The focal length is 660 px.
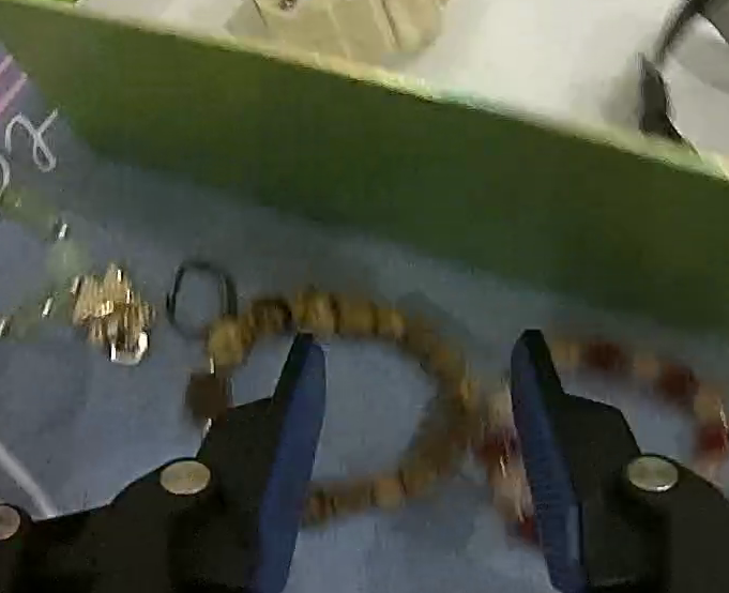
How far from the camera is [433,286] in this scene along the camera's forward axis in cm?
16.4

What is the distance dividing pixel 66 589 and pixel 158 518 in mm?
16

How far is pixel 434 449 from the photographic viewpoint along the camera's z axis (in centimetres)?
15.0

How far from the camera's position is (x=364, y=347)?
0.530ft

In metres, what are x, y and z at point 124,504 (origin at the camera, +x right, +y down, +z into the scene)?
(-0.030, 0.027, 0.077)

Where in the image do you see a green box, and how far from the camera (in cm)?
[541, 184], 11.2 cm

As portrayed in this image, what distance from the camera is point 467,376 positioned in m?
0.154

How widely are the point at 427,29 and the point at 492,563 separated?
0.464 feet

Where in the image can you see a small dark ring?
[198,291]

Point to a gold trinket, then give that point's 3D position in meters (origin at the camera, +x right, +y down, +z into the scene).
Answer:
(112, 307), at (-0.065, 0.005, 0.163)

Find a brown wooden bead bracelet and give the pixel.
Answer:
[423,345]

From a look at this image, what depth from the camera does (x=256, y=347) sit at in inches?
6.47

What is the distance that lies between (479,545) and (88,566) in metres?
0.096

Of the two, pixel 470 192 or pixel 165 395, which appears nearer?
pixel 470 192

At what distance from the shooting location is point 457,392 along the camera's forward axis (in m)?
0.152

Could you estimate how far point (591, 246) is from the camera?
0.127 metres

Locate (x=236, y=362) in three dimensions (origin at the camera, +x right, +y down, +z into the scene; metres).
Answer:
(-0.032, 0.017, 0.162)

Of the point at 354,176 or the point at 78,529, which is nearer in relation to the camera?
the point at 78,529

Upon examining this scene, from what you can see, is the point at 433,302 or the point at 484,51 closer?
the point at 433,302

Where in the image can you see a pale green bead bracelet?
[5,211]

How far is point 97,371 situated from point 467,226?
0.104m

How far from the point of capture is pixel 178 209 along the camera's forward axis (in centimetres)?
18.0
